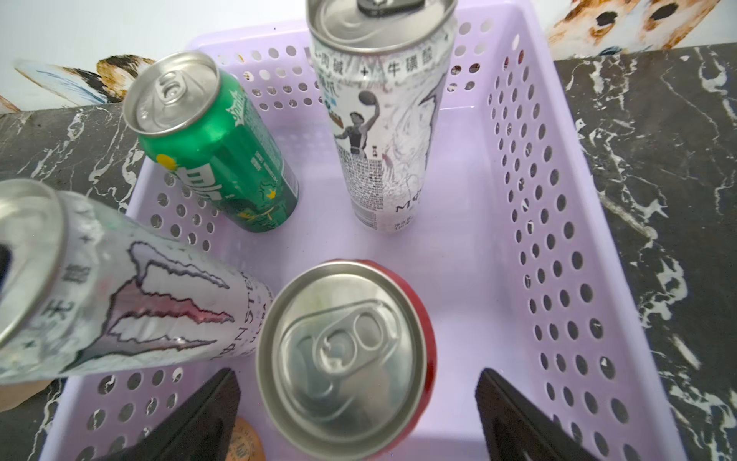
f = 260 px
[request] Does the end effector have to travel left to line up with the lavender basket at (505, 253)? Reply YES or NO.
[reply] NO
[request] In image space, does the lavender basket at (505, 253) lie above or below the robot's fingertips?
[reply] above
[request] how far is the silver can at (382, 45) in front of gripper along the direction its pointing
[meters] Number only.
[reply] 0.044
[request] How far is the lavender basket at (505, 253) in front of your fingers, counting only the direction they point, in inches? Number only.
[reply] 4.2
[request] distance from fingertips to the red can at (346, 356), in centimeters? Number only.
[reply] 1.9
